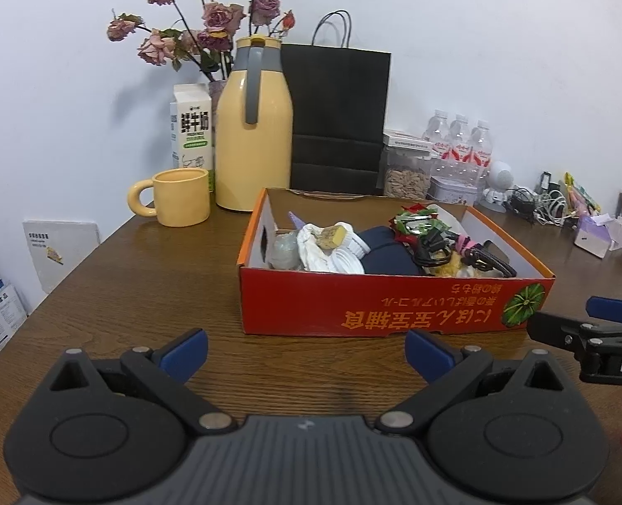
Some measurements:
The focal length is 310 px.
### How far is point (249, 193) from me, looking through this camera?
~52.8 cm

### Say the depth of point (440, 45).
~60.9 cm

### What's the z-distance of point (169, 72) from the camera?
~64.2 cm

